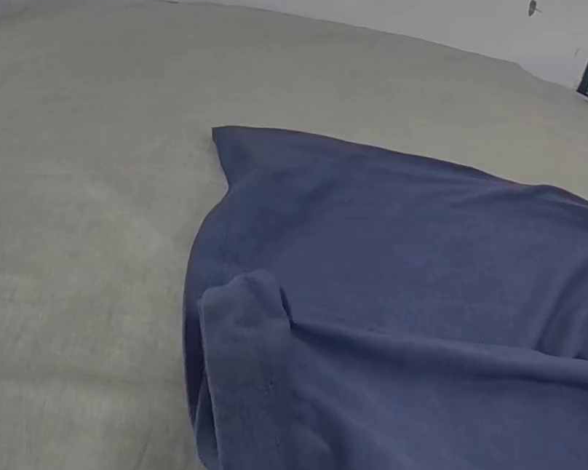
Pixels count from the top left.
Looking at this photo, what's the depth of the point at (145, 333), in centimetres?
20.1 centimetres
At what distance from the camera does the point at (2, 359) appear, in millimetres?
172 millimetres
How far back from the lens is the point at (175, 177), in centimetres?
30.1 centimetres
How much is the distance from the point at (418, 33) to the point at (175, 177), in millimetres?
894 millimetres
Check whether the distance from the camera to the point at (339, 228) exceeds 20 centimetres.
yep
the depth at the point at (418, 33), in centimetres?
95.0 centimetres
